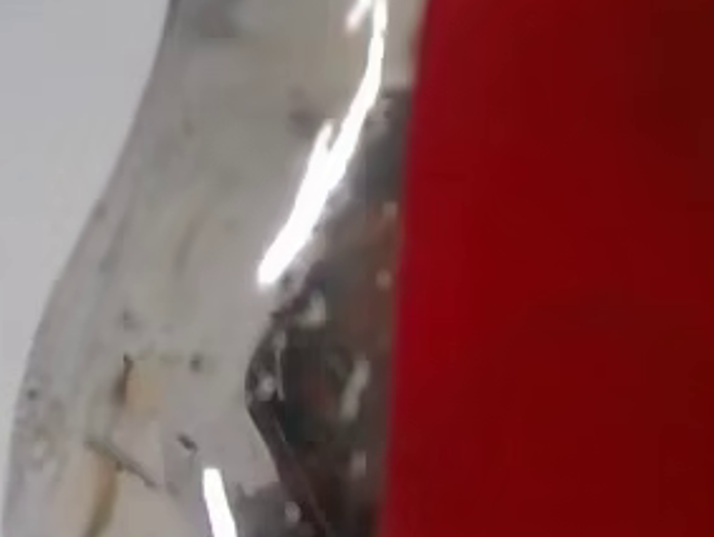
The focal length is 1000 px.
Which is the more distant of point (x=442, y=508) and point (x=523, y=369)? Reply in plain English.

Of point (x=442, y=508) and point (x=523, y=369), the one with the larger depth is point (x=523, y=369).

